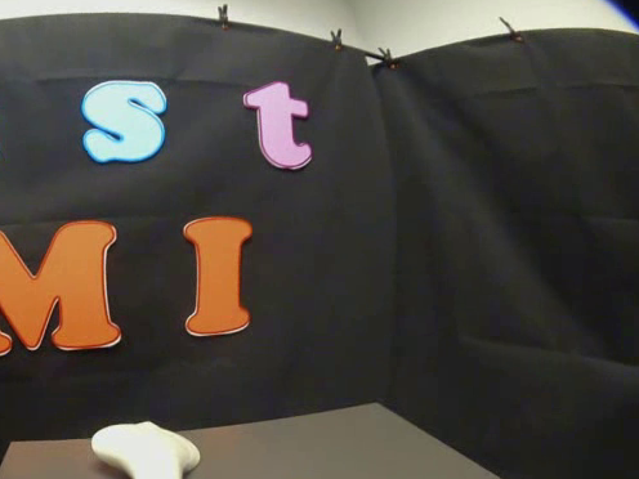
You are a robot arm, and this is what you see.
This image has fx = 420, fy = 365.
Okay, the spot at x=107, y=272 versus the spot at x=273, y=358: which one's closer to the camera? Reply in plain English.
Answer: Of the spot at x=107, y=272 and the spot at x=273, y=358, the shallower in depth is the spot at x=107, y=272.
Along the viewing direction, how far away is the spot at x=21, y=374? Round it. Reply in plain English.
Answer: From the lens, the spot at x=21, y=374 is about 0.74 meters away.
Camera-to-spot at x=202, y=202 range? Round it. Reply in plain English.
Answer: The z-distance from the camera to the spot at x=202, y=202 is 1.01 meters.
